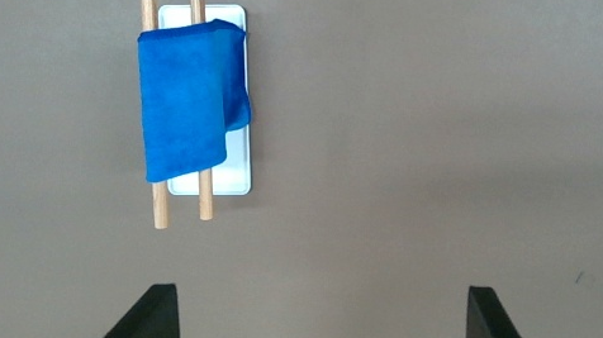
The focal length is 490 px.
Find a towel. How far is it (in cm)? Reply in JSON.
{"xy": [190, 65], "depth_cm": 49.5}
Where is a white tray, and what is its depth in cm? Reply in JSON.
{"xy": [232, 175], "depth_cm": 63.0}
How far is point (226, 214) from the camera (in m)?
0.645
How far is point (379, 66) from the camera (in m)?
0.623
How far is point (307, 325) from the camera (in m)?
0.669
